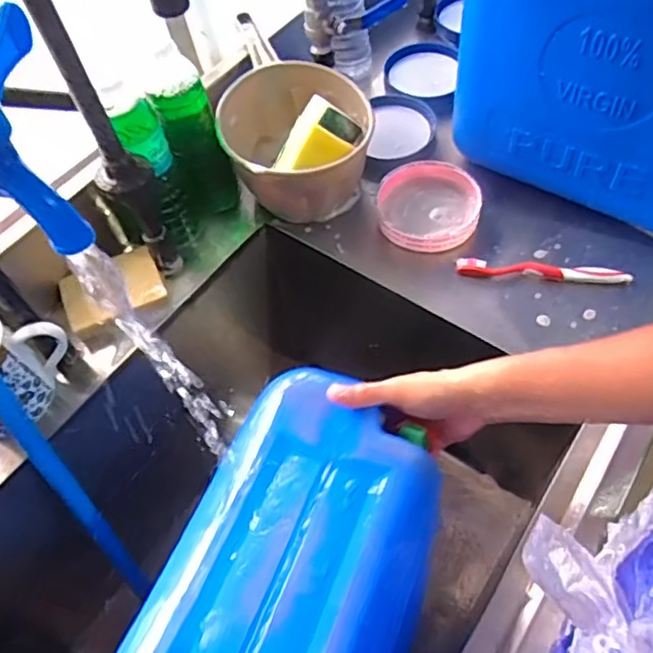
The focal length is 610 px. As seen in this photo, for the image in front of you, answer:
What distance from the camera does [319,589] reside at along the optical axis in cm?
41.6

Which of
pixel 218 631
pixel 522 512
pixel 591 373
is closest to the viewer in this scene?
pixel 218 631

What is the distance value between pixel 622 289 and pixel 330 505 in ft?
1.336

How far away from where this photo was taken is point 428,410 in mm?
491

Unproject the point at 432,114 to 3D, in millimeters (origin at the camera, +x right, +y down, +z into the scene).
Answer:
(142, -277, 784)

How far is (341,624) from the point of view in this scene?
0.408 m

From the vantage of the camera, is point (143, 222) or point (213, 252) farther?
point (213, 252)

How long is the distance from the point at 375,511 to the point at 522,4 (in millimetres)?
457

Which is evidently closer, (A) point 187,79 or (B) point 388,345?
(A) point 187,79

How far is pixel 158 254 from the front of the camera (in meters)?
0.683

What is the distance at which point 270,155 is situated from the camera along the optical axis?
760mm

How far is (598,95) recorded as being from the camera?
1.836 feet

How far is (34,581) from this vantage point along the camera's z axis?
2.705ft

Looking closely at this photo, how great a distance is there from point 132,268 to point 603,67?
52.3cm

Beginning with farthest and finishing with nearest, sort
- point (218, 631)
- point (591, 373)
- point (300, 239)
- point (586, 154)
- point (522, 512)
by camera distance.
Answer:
point (522, 512)
point (300, 239)
point (586, 154)
point (591, 373)
point (218, 631)

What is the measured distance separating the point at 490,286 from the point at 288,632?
40.6 centimetres

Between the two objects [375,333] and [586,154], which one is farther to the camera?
[375,333]

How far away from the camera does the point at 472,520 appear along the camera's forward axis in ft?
2.833

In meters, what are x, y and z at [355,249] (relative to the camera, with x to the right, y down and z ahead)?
(0.036, -0.088, 0.698)

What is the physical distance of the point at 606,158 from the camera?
2.002ft

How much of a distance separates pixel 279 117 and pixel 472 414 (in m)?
0.463

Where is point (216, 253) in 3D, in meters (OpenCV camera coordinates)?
(-0.131, -0.090, 0.759)

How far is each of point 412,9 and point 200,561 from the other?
81.0cm
